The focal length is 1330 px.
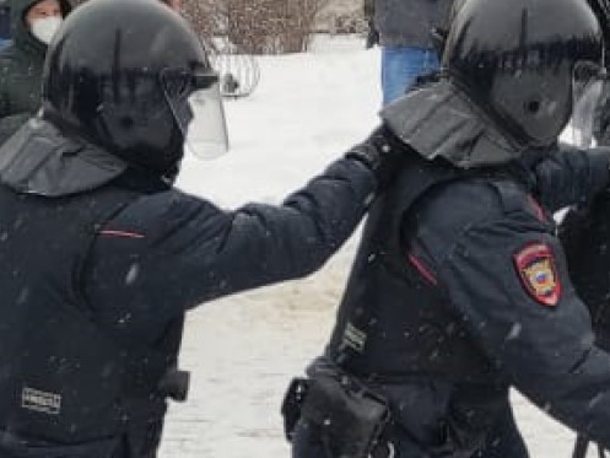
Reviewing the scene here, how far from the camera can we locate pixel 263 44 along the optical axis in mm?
18321

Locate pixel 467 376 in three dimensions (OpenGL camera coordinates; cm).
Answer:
(36, -33, -296)

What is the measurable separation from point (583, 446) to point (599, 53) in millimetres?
1820

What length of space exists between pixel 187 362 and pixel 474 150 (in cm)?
462

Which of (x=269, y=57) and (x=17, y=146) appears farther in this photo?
(x=269, y=57)

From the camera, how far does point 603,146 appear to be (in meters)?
3.68

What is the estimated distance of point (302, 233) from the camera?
9.80ft

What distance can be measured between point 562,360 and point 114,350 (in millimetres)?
971

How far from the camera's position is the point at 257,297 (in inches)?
328

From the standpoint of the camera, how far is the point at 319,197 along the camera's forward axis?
3.01 m

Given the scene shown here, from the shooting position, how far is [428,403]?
2.95 m

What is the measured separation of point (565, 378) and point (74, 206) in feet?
3.63

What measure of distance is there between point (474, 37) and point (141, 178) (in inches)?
32.1

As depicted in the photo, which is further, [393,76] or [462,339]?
[393,76]

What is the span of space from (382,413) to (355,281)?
347 mm

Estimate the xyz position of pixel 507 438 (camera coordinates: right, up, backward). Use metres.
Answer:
(0.48, -0.50, -3.15)

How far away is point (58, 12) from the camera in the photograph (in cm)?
685

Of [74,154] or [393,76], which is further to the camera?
[393,76]

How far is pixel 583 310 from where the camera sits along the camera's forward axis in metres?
2.87

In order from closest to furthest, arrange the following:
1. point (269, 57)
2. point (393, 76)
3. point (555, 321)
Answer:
point (555, 321), point (393, 76), point (269, 57)

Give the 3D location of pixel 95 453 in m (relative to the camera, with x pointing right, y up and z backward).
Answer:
(-0.46, -0.50, -2.99)

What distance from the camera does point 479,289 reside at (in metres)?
2.77

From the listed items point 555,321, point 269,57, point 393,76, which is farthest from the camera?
point 269,57
